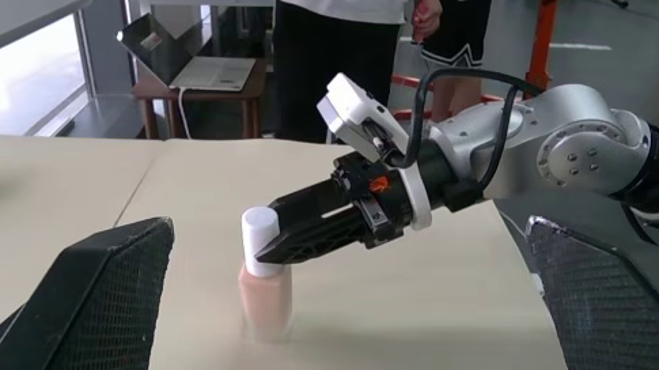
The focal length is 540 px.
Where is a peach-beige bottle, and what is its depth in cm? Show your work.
Position in the image: (265, 283)
Opposite edges: (239, 274), (291, 274)
Size in pixels = 291 - 239 = 52 px
Physical size ≈ 3.6 cm
Depth = focal length × physical size / size in pixels = 540 × 3.6 / 52 = 37.4 cm
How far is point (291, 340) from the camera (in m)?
0.40
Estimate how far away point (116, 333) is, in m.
0.07
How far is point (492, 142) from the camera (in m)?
0.34
